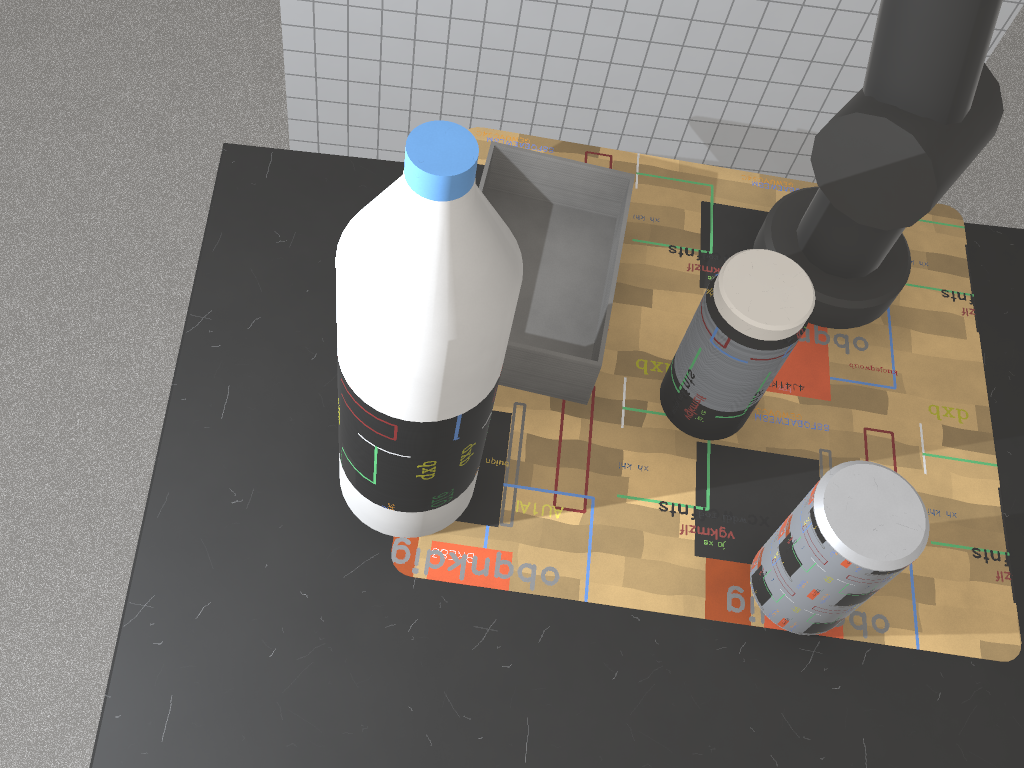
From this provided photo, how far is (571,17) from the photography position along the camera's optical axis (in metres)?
1.143

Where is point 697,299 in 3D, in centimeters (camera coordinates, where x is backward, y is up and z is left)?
(-82.0, 6.3, -13.7)

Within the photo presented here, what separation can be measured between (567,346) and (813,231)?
19.5 cm

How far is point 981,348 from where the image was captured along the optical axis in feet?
2.726

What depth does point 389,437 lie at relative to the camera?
0.583 meters

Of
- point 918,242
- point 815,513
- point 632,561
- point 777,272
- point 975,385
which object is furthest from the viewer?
point 918,242

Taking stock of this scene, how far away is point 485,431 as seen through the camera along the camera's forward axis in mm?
630

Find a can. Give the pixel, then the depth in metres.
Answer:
(839, 547), 0.598 metres

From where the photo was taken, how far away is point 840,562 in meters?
0.603

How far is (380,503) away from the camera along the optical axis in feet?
2.163

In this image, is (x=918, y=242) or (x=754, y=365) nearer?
(x=754, y=365)

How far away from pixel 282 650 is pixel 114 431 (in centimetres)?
118.3

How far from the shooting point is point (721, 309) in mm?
652

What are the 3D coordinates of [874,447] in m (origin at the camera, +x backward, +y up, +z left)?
(-0.775, -0.044, -0.254)

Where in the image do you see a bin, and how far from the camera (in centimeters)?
(559, 264), 81.6 centimeters

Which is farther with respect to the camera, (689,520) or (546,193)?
(546,193)

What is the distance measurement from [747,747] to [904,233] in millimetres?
436

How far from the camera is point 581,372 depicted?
0.729m

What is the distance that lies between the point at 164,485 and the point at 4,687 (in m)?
1.016
